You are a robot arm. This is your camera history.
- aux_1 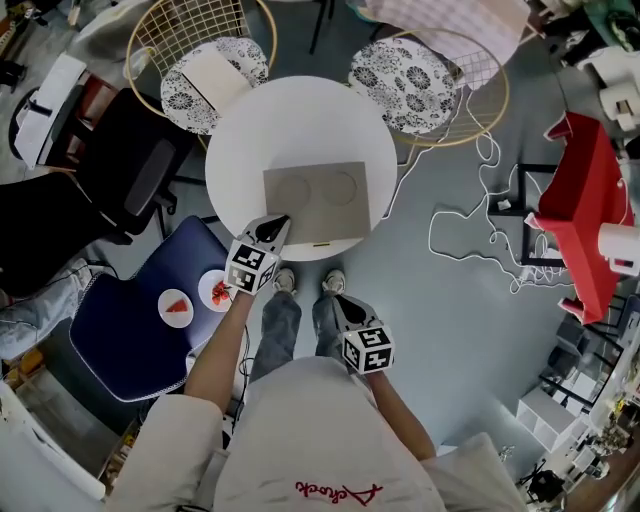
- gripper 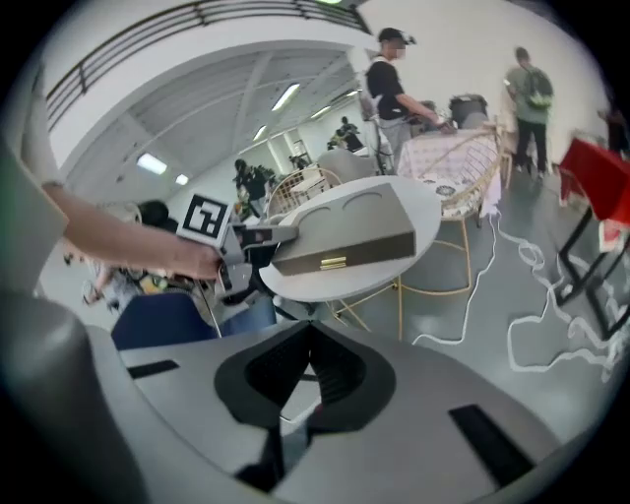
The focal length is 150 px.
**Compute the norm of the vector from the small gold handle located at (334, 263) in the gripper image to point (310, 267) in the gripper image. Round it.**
4 centimeters

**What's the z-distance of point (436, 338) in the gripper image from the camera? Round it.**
50 centimeters

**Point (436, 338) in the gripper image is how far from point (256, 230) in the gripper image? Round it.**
83 centimeters

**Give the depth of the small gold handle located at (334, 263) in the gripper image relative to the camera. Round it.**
23 centimeters

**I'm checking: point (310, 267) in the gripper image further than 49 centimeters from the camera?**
No

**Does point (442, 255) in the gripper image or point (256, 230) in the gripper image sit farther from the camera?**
Point (442, 255) in the gripper image

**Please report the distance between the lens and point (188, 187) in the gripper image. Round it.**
419 centimeters

